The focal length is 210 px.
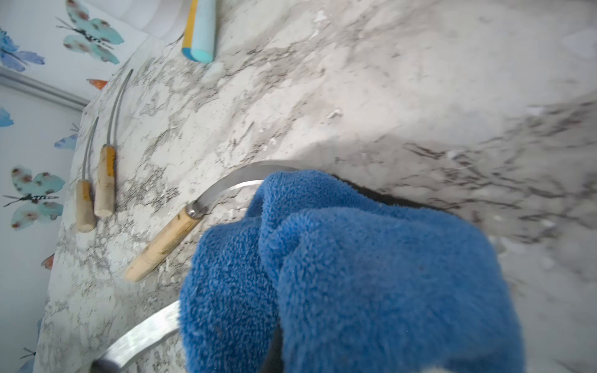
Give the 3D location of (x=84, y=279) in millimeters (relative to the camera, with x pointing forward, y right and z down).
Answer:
(382, -396, 162)

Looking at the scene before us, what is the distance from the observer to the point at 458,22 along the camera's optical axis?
125mm

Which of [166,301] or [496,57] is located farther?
[166,301]

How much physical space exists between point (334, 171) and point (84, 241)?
0.539 meters

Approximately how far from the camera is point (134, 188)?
0.331 m

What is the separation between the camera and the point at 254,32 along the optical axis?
0.231m

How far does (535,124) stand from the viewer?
3.97 inches

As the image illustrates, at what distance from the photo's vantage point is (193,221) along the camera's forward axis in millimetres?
215

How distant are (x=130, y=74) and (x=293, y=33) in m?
0.422

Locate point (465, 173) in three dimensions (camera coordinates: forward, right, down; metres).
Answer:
(0.112, 0.089, -0.006)

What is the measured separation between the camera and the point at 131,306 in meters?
0.276

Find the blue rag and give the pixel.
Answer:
(355, 274)

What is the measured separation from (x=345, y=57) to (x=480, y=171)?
0.386 ft

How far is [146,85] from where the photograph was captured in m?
0.377

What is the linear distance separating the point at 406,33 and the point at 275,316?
0.577 feet

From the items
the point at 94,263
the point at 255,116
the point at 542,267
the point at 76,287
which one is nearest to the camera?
the point at 542,267

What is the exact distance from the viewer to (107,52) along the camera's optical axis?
48.8 cm

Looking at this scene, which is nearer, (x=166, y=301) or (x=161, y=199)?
(x=166, y=301)
